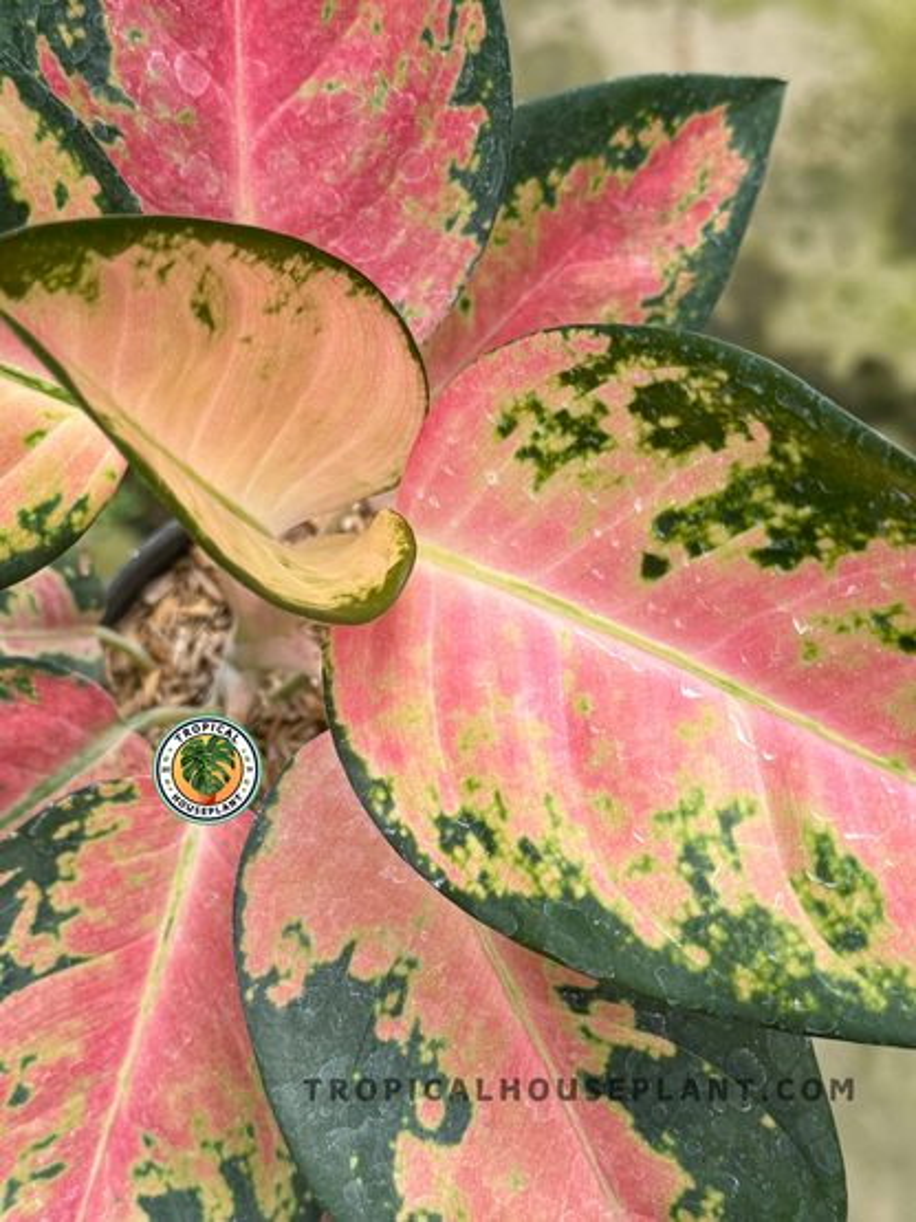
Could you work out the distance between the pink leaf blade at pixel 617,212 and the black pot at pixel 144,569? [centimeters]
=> 19.0 cm
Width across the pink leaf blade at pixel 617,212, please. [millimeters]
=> 65 mm
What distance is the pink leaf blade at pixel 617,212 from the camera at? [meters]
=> 0.345 m
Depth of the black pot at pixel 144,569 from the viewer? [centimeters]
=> 45.3 cm
